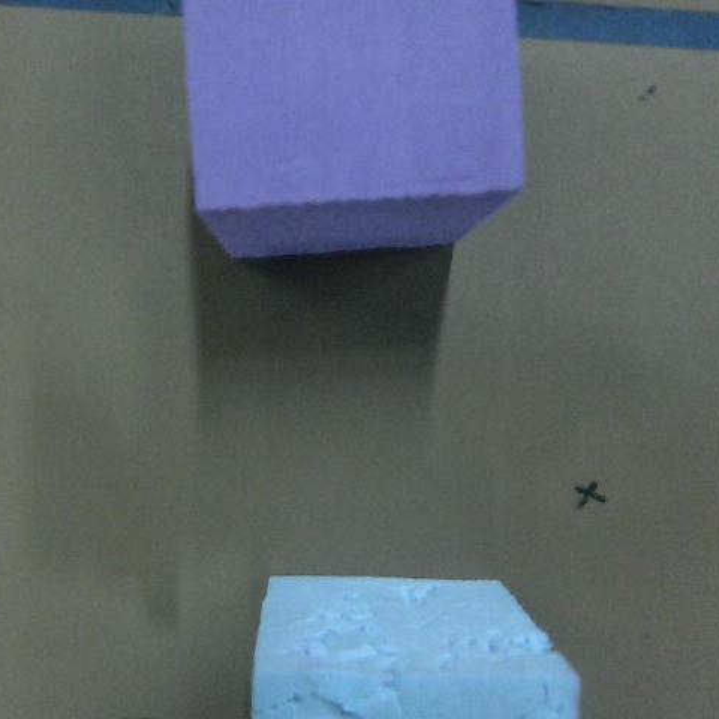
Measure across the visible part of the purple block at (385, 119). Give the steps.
Actual size: about 5.8 cm
Endpoints: (191, 130), (521, 113)
Size in the image = sqrt((521 - 191)^2 + (130 - 113)^2) = 330 px
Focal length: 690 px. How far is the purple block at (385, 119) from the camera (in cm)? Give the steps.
Depth = focal length * actual size / size in the image = 690 * 5.8 / 330 = 12.1 cm
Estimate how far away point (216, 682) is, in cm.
18.3
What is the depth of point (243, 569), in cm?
18.2
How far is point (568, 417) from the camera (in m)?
0.182
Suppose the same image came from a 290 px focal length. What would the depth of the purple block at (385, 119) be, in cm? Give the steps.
Depth = focal length * actual size / size in the image = 290 * 5.8 / 330 = 5.1 cm
